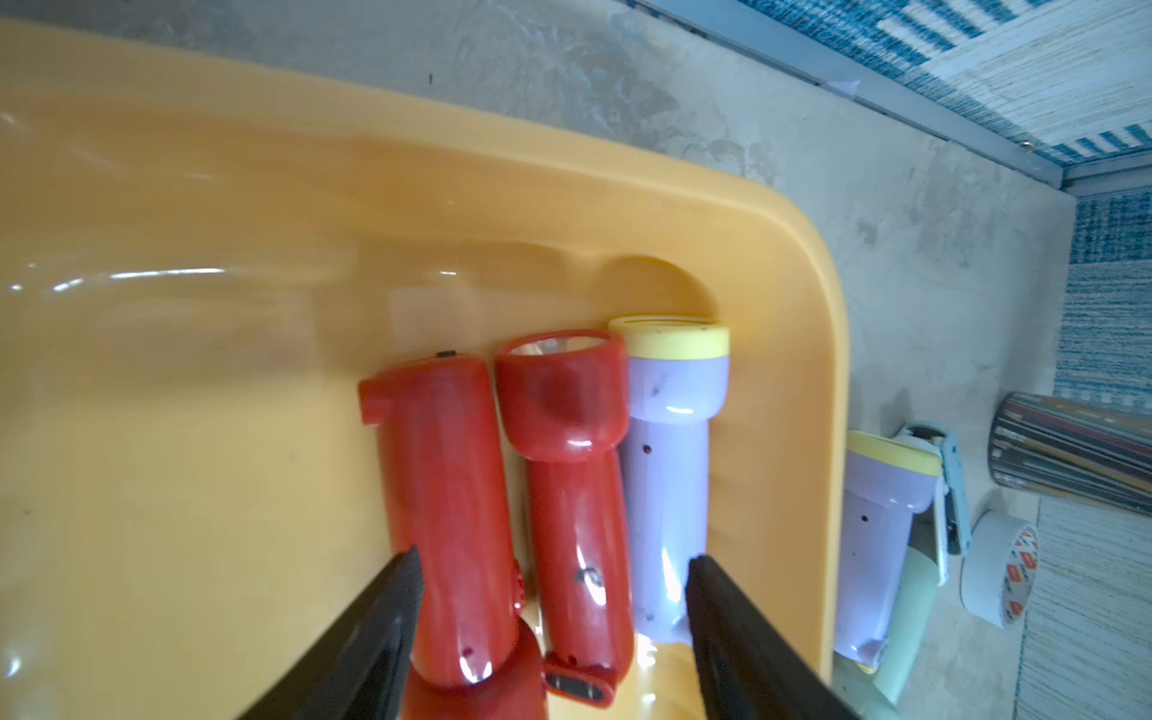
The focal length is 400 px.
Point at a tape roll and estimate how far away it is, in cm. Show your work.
Location: (998, 573)
Endpoints: (984, 620), (1014, 516)
Size in the image = sqrt((1014 - 984)**2 + (620 - 516)**2) = 108 px
True size ~ 9.1 cm
Distance = focal length * true size / size in the image = 400 * 9.1 / 108 = 33.7 cm
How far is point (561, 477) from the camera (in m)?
0.122
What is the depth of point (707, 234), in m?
0.114
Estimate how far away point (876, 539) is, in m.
0.230
